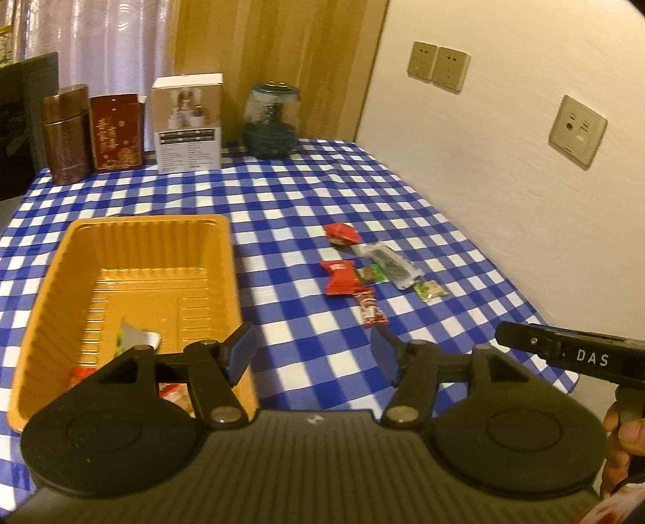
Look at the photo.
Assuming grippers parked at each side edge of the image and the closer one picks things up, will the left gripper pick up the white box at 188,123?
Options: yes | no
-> yes
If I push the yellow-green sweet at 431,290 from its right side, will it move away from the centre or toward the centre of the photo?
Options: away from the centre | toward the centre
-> toward the centre
